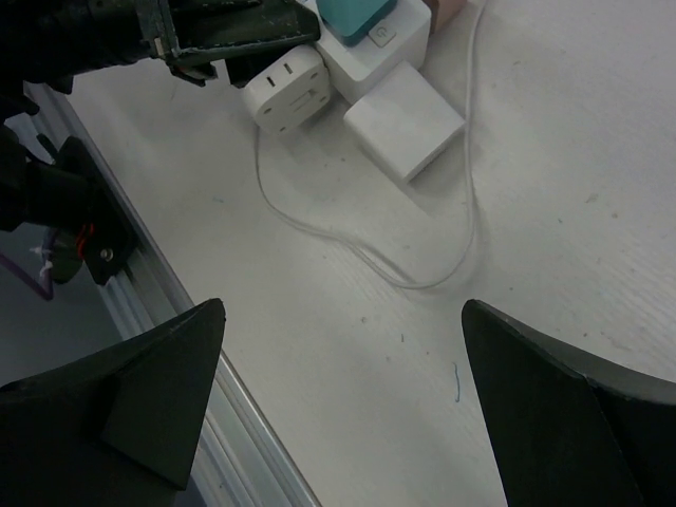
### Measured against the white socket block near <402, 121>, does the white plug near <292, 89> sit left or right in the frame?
left

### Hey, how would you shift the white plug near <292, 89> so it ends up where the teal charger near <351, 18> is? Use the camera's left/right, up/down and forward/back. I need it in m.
0.035 right, 0.027 up and 0.027 back

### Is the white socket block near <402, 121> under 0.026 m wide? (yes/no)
no

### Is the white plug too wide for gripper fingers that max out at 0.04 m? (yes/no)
yes

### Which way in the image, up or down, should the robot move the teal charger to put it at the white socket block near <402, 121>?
down

